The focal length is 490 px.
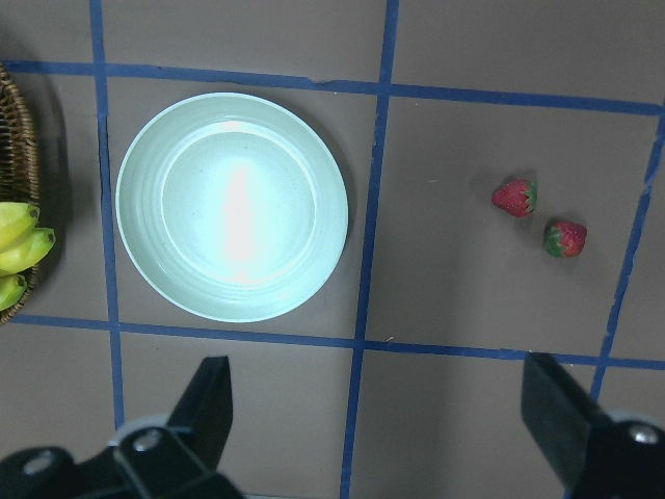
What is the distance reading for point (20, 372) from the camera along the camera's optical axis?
0.490 m

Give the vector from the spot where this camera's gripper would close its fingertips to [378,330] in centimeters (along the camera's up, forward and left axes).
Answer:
(-4.1, 31.2, -2.5)

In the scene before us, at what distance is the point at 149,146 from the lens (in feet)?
1.328

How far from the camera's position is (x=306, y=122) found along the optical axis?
416 millimetres

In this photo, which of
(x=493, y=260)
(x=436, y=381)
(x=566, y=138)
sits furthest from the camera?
(x=436, y=381)

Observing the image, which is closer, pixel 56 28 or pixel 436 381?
pixel 56 28

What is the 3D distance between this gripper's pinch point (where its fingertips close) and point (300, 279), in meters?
0.285

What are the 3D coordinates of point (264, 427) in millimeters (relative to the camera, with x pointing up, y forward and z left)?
(-187, 504, 79)

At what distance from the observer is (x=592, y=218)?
43.7 cm

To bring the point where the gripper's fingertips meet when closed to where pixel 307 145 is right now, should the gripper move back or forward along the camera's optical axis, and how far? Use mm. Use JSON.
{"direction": "forward", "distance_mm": 245}

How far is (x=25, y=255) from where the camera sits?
1.245ft

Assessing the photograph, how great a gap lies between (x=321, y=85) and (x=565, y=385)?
0.340m

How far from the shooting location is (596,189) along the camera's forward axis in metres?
0.429

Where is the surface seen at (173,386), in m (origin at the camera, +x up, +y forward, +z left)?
(-0.140, 0.492, 0.170)

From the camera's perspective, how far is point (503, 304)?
0.462 meters

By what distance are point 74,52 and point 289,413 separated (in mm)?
385

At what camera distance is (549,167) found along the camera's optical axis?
0.424m

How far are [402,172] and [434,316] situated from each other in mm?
143

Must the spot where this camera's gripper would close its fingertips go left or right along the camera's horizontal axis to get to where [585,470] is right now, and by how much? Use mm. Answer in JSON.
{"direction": "right", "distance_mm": 33}

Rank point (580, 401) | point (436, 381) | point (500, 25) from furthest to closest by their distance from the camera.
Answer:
point (436, 381) → point (500, 25) → point (580, 401)

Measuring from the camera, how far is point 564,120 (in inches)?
16.24

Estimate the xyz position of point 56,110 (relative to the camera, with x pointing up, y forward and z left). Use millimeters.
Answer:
(118, 417, 244)

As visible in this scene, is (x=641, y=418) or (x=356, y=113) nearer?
(x=356, y=113)

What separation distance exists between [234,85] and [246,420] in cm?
32.8

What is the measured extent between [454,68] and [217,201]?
9.10 inches

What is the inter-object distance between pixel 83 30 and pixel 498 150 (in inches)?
14.20

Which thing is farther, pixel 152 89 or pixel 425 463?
pixel 425 463
